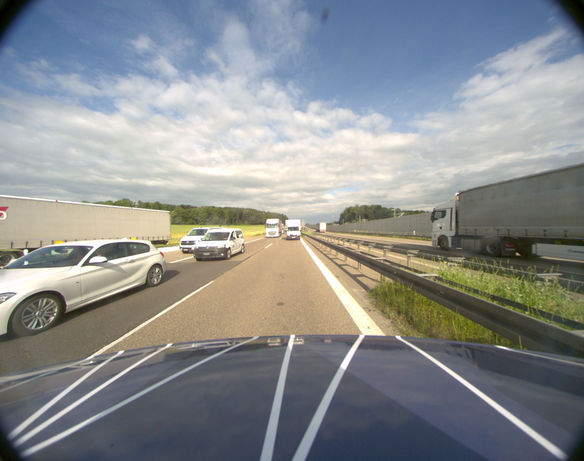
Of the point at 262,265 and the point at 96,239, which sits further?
the point at 96,239

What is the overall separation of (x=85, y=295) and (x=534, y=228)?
15819mm

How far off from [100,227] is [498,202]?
26.8 m

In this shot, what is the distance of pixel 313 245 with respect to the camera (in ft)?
65.0

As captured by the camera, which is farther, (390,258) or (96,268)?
(390,258)

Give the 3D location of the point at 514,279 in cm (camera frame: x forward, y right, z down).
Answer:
(418, 451, 94)

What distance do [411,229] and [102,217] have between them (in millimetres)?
48133

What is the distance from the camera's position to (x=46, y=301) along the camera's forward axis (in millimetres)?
3334

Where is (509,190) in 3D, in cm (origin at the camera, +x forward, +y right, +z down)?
(1026, 1081, -211)

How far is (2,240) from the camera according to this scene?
38.4ft

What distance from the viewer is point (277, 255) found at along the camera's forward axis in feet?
44.6

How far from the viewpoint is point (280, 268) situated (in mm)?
9012

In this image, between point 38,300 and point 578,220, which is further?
point 578,220

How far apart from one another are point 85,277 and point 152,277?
74.7 inches

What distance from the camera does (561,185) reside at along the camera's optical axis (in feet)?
27.0

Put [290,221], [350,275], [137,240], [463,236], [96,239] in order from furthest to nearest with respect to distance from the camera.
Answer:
[290,221] → [137,240] → [96,239] → [463,236] → [350,275]

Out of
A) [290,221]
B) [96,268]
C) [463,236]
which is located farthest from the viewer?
[290,221]

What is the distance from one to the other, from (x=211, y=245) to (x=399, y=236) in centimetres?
3812

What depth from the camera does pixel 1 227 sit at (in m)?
11.7

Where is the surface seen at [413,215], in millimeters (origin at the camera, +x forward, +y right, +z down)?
(42322, 24799, -3525)

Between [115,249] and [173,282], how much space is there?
7.63 feet

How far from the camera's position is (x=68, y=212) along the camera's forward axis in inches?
570

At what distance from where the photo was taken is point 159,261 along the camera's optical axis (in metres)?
6.33
